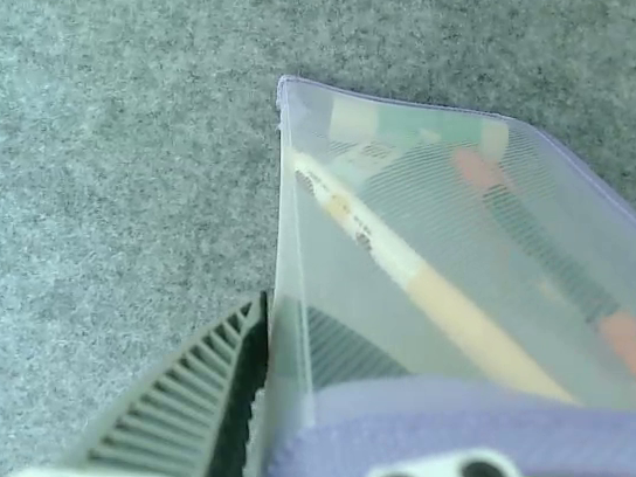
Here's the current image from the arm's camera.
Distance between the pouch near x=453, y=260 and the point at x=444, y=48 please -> 11.5 centimetres.
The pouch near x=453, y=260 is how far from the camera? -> 21.1 centimetres.
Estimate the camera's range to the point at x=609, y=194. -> 27.3 centimetres.
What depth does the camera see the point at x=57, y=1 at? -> 24.8 centimetres.
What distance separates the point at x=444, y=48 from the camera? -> 26.1 centimetres.
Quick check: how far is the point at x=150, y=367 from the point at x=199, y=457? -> 20.2 centimetres.
